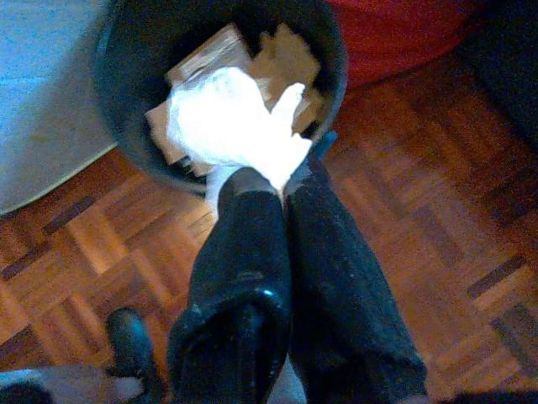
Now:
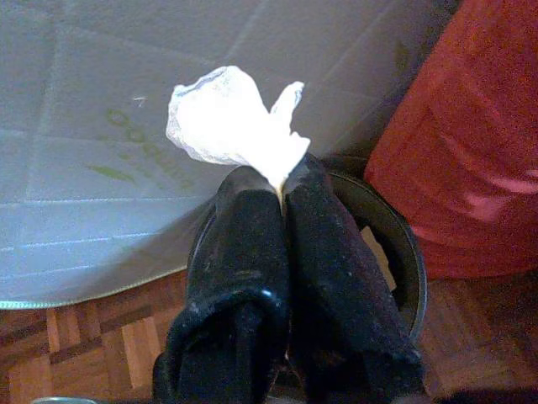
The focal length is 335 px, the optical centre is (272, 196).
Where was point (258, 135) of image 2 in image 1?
moved
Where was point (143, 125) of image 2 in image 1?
out of view
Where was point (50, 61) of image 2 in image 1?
out of view
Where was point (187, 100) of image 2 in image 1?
moved
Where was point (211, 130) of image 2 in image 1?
moved
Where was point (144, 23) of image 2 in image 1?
out of view
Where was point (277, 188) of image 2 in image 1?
moved
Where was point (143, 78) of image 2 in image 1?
out of view
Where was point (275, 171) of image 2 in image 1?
moved
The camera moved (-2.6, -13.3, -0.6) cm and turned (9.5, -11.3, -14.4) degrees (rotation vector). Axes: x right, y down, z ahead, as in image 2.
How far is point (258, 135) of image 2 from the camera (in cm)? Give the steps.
In image 1: it moved, so can't triangulate
Depth by eye ≈ 9.0 cm
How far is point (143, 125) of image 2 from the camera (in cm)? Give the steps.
In image 1: out of view, so can't triangulate
Depth by eye ≈ 26.1 cm
